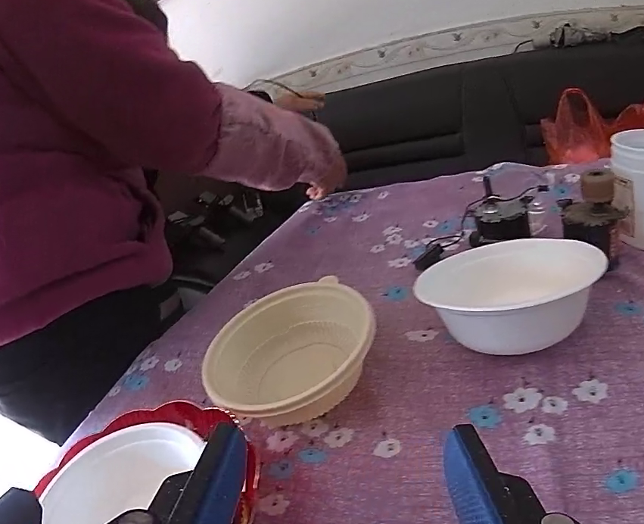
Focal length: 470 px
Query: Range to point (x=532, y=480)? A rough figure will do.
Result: Around 230 millimetres.
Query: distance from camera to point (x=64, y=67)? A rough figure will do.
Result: Around 378 millimetres.
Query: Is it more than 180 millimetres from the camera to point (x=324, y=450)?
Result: Yes.
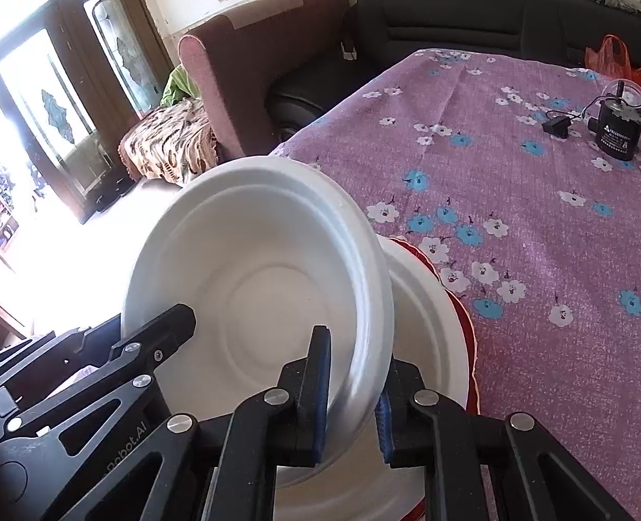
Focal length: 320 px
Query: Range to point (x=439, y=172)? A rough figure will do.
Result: Around 272 millimetres.
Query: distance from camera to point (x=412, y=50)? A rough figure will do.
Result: Around 1146 millimetres.
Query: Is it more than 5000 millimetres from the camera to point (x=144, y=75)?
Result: No.
